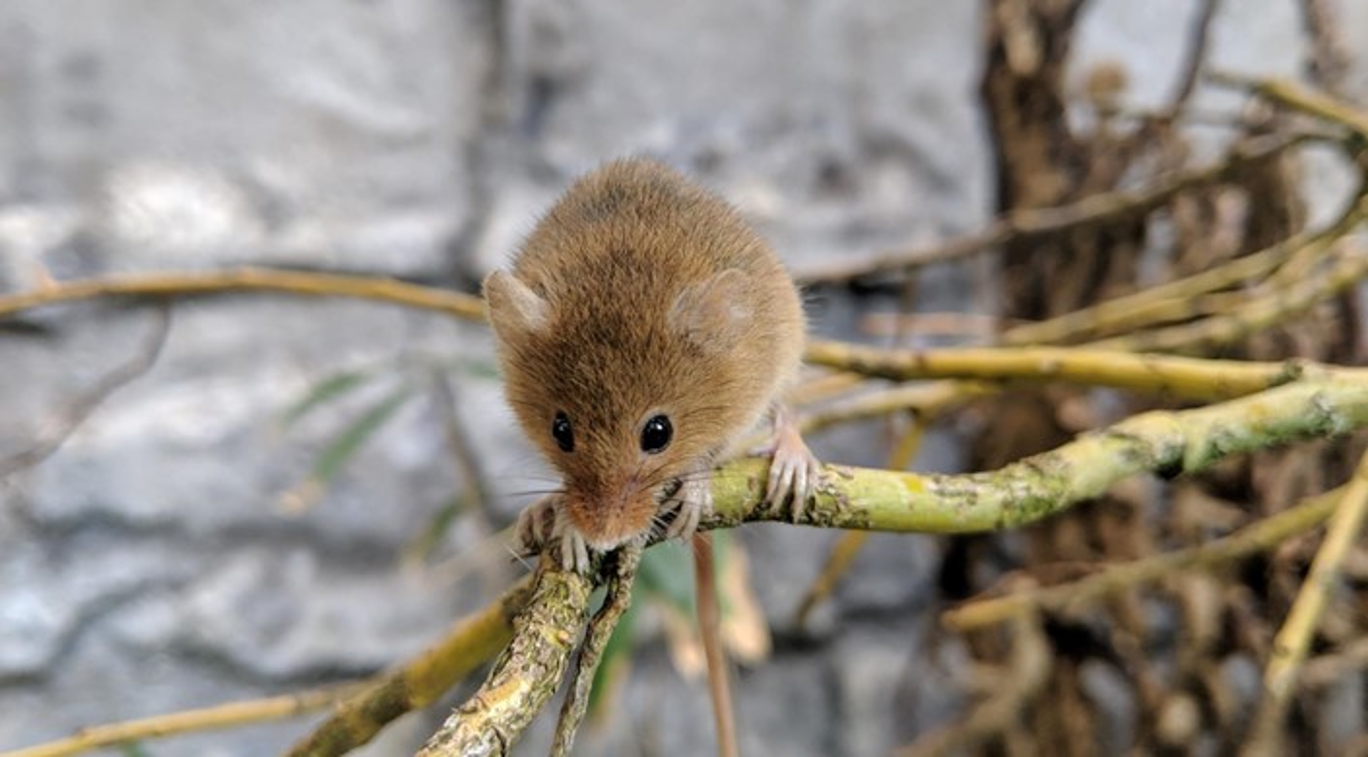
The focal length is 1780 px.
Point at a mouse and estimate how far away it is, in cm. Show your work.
Pixel: (647, 356)
Endpoints: (643, 538), (647, 158)
Apparent span = √((647 - 643)² + (538 - 158)²) = 380 px
Physical span ≈ 3.6 cm
Distance = focal length · physical span / apparent span = 1780 · 3.6 / 380 = 16.9 cm
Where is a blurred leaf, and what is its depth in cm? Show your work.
Pixel: (342, 451)
Endpoints: (286, 509), (406, 387)
Apparent span = √((406 - 286)² + (509 - 387)²) = 171 px
Physical span ≈ 2.2 cm
Distance = focal length · physical span / apparent span = 1780 · 2.2 / 171 = 22.9 cm
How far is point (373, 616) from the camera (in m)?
0.261
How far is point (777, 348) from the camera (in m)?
0.181
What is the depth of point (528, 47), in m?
0.270
